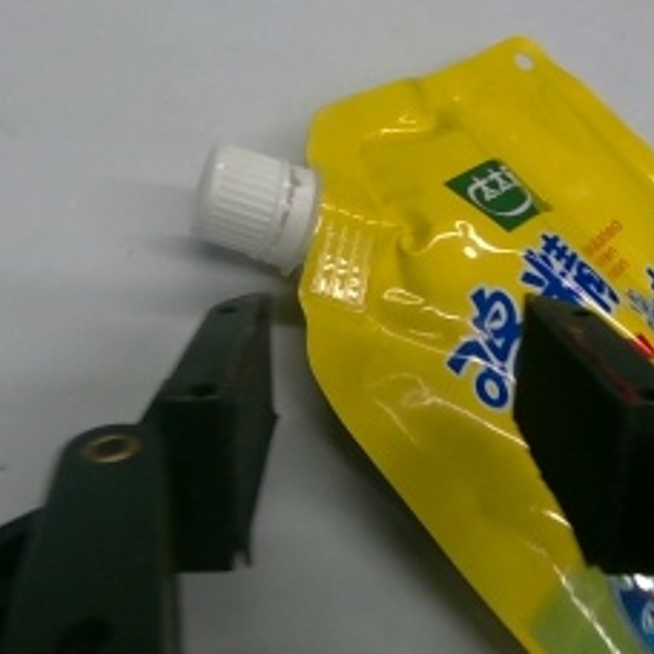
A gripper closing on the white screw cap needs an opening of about 1.8 centimetres.
